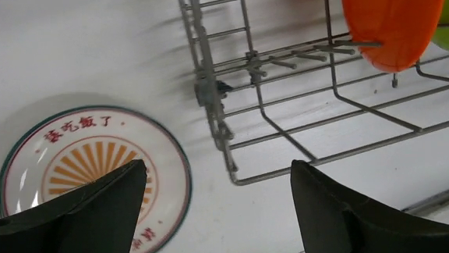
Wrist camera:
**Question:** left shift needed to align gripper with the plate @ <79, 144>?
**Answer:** Yes.

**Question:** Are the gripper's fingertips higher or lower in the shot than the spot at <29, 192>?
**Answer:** Higher.

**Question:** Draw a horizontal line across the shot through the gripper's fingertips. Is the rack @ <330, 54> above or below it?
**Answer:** Above.

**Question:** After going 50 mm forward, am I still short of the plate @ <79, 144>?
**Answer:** Yes.

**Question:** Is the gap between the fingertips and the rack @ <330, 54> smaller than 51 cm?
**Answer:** Yes.

